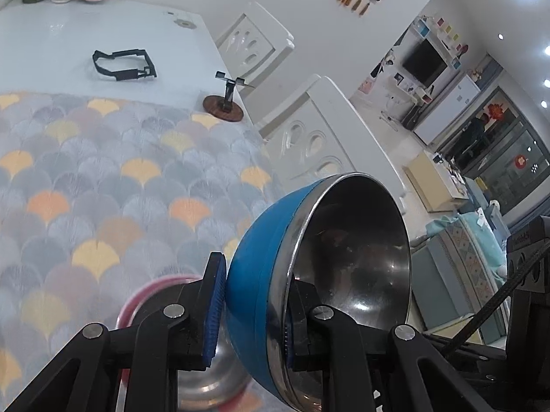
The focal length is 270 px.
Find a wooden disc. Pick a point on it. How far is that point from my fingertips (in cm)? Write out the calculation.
Where the fingertips would meet: pixel (247, 260), depth ≈ 13.1 cm
Wooden disc: pixel (213, 103), depth ≈ 54.3 cm
Forward = object depth - fingertip depth = 54.3 - 13.1 = 41.2 cm
Right of the fingertips ≈ -7.3 cm
Down from the fingertips ≈ -21.8 cm
Total distance = sqrt(forward^2 + right^2 + down^2) = sqrt(41.2^2 + (-7.3)^2 + (-21.8)^2) = 47.2 cm
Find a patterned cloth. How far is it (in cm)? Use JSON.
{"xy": [60, 204], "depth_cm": 27.4}
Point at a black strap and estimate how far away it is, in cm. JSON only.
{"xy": [147, 72], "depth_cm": 49.7}
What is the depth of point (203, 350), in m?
0.066
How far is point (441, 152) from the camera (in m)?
4.159
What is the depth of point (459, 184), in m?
2.905
